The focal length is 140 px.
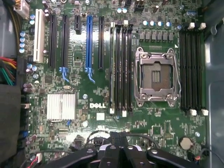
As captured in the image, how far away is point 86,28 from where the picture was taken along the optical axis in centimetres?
23.8

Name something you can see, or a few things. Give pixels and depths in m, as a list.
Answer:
- socket (155,77): 0.237 m

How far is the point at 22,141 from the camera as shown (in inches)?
8.36

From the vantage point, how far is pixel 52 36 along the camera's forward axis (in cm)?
22.9

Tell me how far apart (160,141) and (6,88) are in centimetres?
24.5

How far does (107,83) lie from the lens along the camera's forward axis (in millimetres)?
235

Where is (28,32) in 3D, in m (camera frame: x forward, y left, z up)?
(0.231, 0.141, 0.091)

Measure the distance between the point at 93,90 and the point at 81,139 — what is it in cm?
8.3

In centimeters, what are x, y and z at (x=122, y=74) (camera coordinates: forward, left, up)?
(23.4, -1.9, 1.9)

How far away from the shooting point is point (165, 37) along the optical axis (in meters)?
0.238

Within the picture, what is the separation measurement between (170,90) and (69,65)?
176 millimetres

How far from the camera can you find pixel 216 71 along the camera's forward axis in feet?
0.737

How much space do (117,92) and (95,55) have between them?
73 mm

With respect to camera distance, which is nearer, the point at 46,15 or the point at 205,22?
the point at 46,15

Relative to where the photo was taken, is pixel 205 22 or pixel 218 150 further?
pixel 205 22

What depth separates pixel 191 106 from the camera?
236 mm

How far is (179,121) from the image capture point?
0.781 feet

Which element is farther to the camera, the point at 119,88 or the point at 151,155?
the point at 119,88
